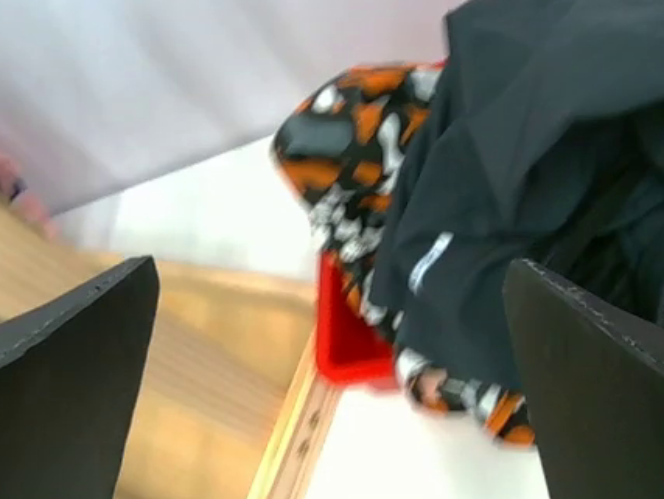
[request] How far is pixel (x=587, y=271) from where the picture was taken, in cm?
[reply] 34.1 cm.
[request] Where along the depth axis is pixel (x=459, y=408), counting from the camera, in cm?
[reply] 39.6 cm.
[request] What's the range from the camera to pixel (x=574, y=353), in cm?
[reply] 11.1 cm.
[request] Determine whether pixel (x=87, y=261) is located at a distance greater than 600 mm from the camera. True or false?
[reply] False.
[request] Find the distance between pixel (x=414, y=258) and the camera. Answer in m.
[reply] 0.385 m.
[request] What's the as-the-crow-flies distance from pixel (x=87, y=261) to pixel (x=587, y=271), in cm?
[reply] 27.3 cm.
